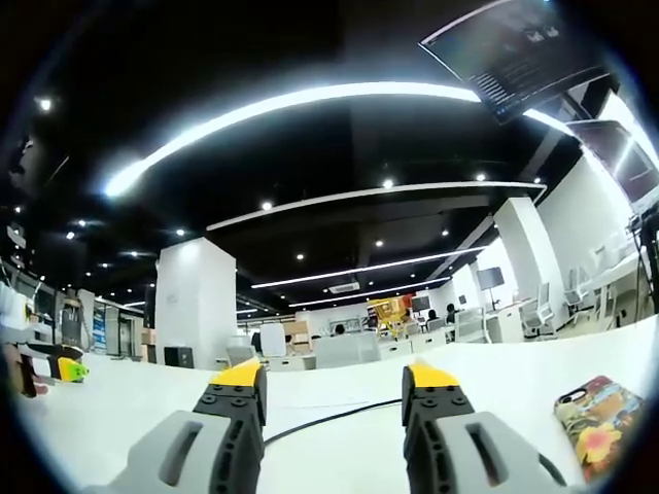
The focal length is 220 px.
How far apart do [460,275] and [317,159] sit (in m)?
5.261

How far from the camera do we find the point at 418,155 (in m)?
2.542

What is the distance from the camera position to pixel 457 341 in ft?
6.641

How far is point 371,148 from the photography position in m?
2.417

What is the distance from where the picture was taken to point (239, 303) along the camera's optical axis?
5261 millimetres

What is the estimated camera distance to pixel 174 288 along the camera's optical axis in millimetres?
2563

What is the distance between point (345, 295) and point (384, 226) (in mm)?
2084

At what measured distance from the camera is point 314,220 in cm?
367.2

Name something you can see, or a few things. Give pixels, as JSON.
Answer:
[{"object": "phone", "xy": [597, 420]}]

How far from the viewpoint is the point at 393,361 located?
820 millimetres

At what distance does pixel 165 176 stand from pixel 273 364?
2.808 m

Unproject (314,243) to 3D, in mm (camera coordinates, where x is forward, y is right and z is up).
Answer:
(4450, -370, 368)

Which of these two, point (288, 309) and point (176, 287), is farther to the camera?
point (288, 309)

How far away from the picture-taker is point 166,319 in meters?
2.408

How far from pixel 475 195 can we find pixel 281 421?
432.4 cm

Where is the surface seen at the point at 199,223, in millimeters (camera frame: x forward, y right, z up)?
(3170, -2271, 640)

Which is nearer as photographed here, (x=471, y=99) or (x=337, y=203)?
(x=471, y=99)

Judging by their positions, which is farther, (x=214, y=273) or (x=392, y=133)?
(x=214, y=273)
